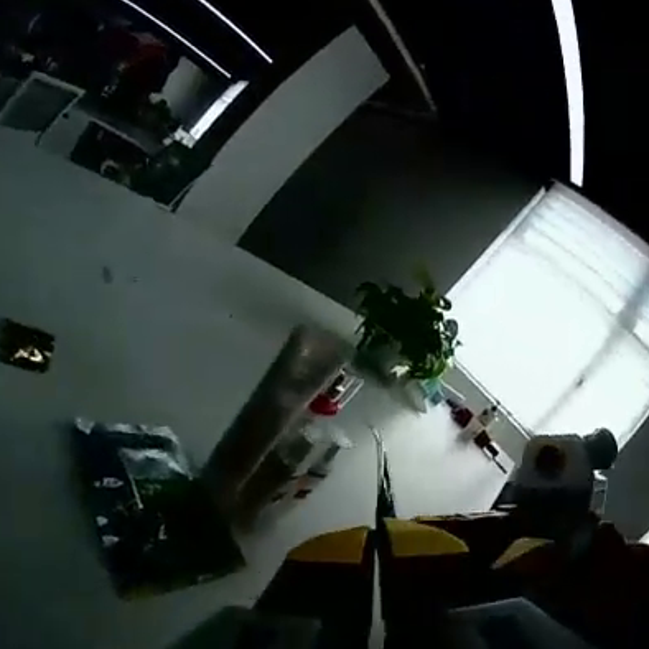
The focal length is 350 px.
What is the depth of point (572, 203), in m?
2.310
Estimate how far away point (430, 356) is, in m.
1.103
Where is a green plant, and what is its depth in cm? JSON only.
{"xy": [406, 322], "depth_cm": 107.1}
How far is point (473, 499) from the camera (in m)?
0.799
